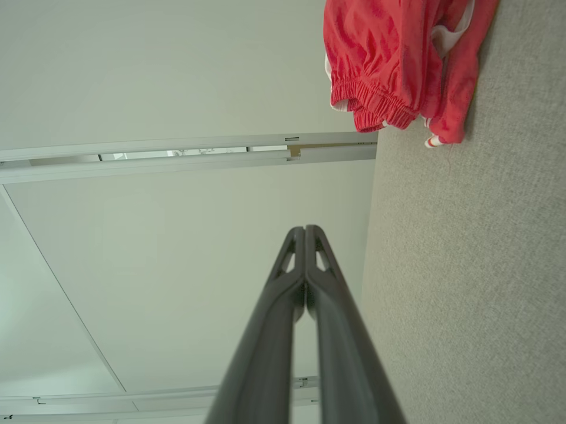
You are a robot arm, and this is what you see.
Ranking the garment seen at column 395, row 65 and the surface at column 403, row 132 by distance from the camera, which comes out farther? the surface at column 403, row 132
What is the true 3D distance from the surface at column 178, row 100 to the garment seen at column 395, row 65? roughly 0.60m
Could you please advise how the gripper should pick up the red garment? Gently pinch a fabric fold
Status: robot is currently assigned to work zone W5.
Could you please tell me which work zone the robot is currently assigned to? The robot is currently assigned to work zone W5.
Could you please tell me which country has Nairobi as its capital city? Nairobi is the capital city of Kenya.
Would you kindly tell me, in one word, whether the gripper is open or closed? Closed
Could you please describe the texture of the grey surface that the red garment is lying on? The grey surface has a fine, speckled texture.
